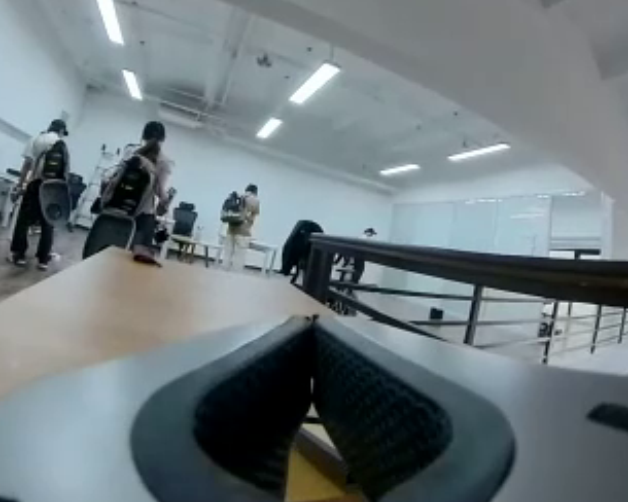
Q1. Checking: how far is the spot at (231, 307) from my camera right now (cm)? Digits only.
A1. 89.8

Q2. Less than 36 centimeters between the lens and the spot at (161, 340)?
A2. no

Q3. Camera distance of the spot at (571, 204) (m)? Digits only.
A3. 4.876

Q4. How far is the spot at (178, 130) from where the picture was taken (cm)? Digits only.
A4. 524.8

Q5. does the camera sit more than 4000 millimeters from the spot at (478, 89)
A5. no

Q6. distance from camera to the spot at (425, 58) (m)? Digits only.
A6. 1.744

